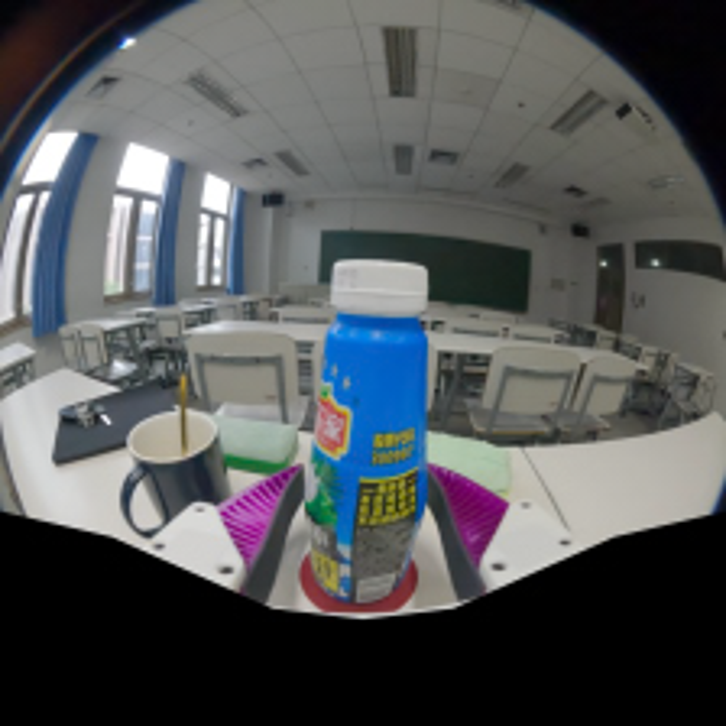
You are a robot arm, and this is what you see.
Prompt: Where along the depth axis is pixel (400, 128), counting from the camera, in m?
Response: It's 2.52 metres away.

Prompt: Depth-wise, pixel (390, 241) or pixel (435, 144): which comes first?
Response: I'd say pixel (435, 144).

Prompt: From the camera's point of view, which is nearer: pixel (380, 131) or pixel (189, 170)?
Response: I'd say pixel (380, 131).

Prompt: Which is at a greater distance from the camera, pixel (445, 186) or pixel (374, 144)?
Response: Pixel (445, 186).

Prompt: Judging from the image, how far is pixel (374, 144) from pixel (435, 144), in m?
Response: About 0.84 metres.

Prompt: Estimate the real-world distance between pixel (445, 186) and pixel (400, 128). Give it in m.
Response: Just about 2.28 metres.

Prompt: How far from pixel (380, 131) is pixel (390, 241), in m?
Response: The distance is about 3.05 metres.

